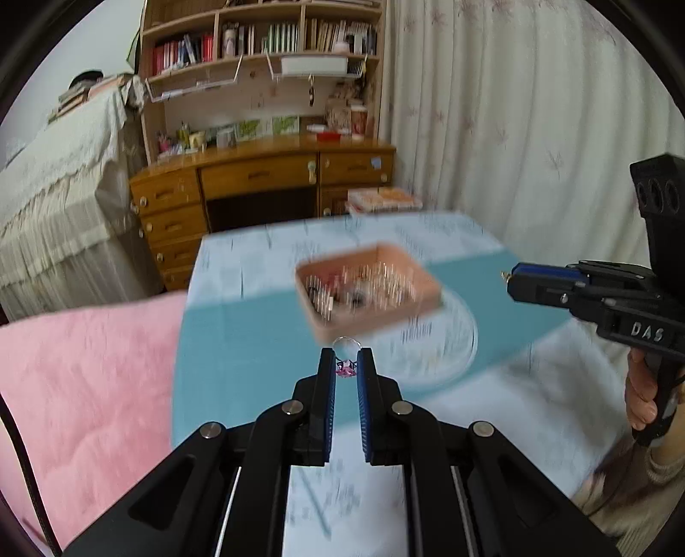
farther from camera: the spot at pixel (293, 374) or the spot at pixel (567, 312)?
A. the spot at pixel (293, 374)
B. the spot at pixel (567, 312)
B
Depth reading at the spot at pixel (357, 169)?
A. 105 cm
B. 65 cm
A
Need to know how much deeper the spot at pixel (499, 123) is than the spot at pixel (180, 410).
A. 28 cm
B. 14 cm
A
